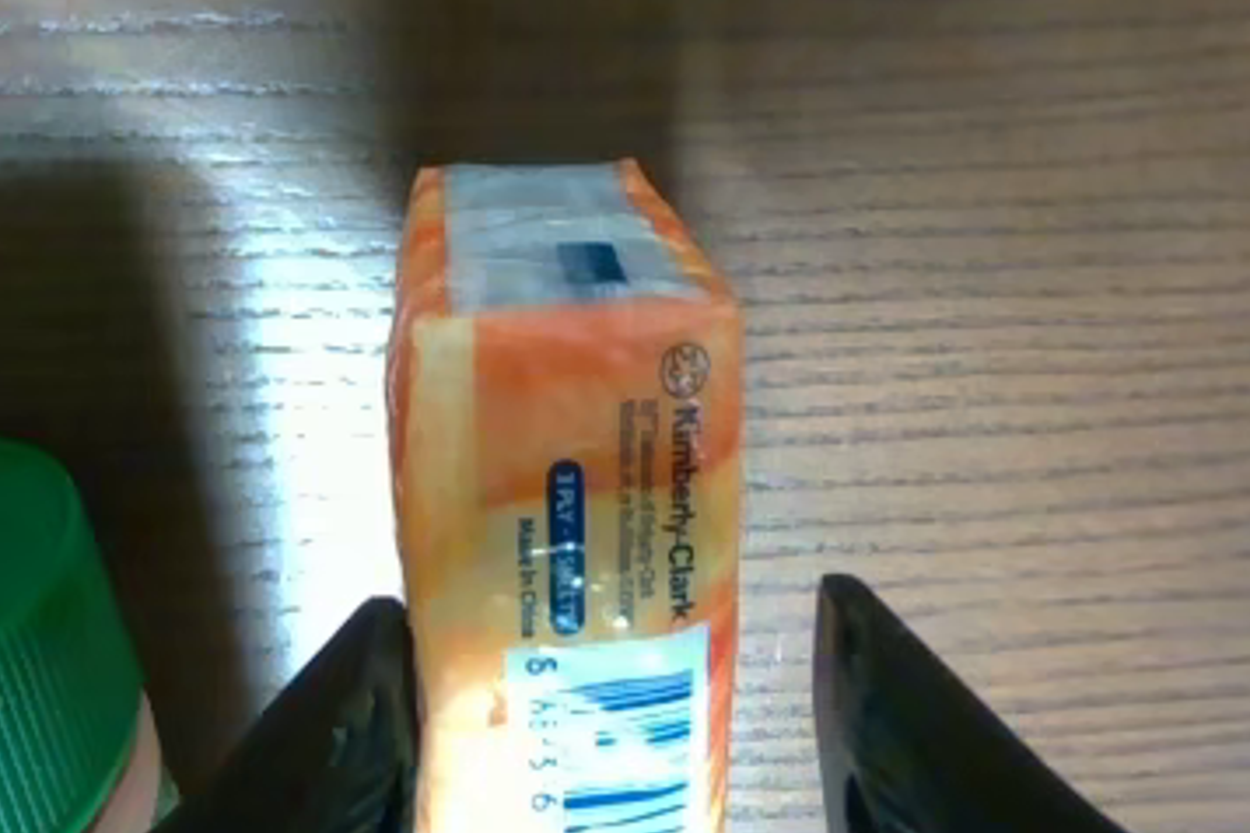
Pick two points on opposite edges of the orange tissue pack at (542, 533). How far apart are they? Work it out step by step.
Real size ≈ 2.5 cm
Edges: (400, 533), (737, 533)
Apparent size = 737 − 400 = 337 px
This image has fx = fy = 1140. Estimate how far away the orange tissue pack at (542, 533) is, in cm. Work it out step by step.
Distance = focal length × real size ÷ apparent size = 1140 × 2.5 ÷ 337 = 8.5 cm
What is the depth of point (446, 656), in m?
0.08
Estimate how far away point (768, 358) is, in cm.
13.8
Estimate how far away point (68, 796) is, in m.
0.10
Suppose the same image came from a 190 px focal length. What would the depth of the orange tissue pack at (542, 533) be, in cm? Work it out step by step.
Distance = focal length × real size ÷ apparent size = 190 × 2.5 ÷ 337 = 1.4 cm
